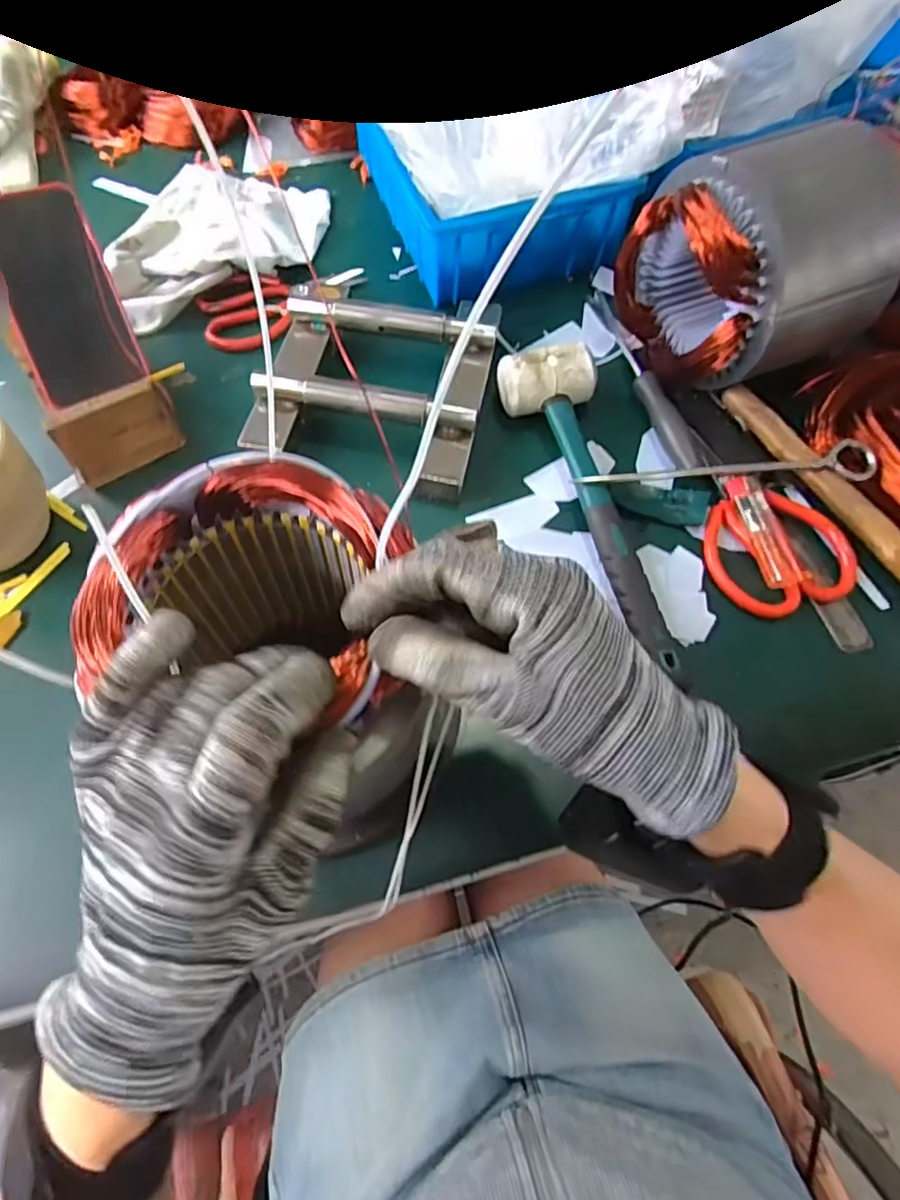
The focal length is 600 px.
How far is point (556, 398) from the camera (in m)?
0.404
